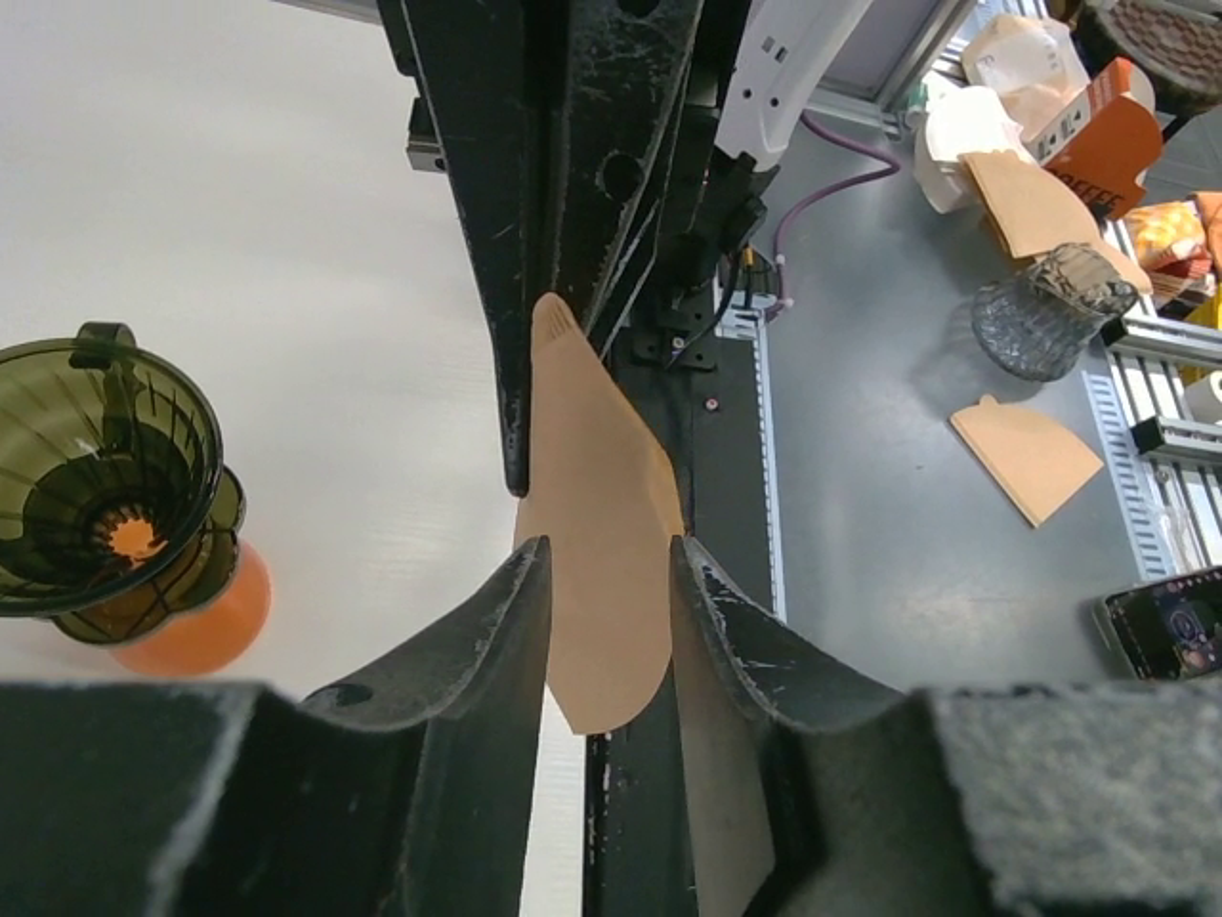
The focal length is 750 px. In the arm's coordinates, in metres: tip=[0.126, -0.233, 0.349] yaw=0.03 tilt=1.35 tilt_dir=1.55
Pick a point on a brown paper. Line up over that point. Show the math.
Brown paper: at (604, 495)
Going straight down, the gripper lands at: (583, 589)
Gap right in the picture ≈ 0.002 m
Gap up in the picture ≈ 0.017 m
Picture right, in the arm's axes = (cos(yaw), sin(yaw)) = (cos(0.03), sin(0.03)) = (1.000, 0.030)
Picture up, in the arm's axes = (-sin(yaw), cos(yaw)) = (-0.030, 1.000)
Move = gap right × picture right + gap up × picture up = 0.002 × (1.000, 0.030) + 0.017 × (-0.030, 1.000) = (0.001, 0.017) m
New position = tip + move = (0.126, -0.233) + (0.001, 0.017) = (0.127, -0.216) m
Distance to move = √(0.001² + 0.017²) = 0.017 m
Lined up before moving (within 0.02 m)? 0.017 < 0.02, so yes
